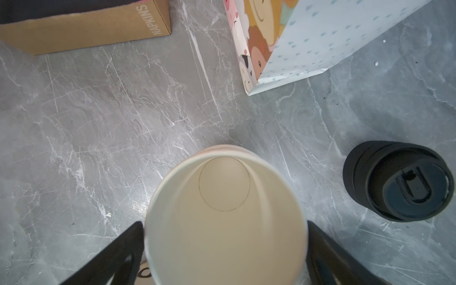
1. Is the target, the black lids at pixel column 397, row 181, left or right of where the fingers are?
right
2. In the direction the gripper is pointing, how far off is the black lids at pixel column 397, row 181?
7.9 cm
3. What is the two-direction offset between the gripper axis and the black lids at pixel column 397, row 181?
19.4 cm to the right, 3.1 cm down
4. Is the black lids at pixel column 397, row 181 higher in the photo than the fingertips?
yes
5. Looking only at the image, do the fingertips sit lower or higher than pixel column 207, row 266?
higher
